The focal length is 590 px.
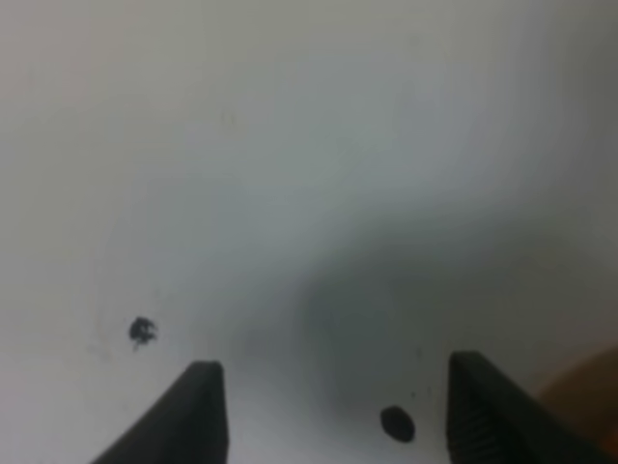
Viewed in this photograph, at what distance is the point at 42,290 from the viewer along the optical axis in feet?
0.58

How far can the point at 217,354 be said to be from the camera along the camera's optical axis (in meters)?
0.17

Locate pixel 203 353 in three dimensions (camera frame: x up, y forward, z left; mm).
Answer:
(-35, 173, 32)

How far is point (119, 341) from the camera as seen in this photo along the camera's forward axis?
17.3 cm

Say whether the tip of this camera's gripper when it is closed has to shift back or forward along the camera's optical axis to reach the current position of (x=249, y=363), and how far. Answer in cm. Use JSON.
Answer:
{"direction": "forward", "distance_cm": 5.2}

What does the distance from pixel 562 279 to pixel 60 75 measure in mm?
170

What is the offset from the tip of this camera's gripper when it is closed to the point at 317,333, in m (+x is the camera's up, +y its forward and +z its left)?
(0.000, 0.055, 0.001)

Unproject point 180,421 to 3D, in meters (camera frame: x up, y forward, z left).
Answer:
(-0.029, 0.091, 0.020)

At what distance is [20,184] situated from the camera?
0.18 meters

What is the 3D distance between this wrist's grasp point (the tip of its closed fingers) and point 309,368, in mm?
54

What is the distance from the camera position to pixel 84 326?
174 millimetres

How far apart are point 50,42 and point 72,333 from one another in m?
0.10

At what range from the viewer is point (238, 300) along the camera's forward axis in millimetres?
175

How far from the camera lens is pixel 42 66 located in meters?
0.19

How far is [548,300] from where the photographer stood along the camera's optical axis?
177mm

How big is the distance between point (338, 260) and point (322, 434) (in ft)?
0.17

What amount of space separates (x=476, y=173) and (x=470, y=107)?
2.2 centimetres

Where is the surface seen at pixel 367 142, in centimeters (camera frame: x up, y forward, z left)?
(2.9, 18.7, -1.8)

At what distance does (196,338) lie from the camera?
17.3 cm

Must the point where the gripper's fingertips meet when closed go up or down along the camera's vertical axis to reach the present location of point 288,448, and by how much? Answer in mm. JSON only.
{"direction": "down", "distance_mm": 31}

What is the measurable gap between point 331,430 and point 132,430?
0.296ft

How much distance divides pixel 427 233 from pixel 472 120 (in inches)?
1.57
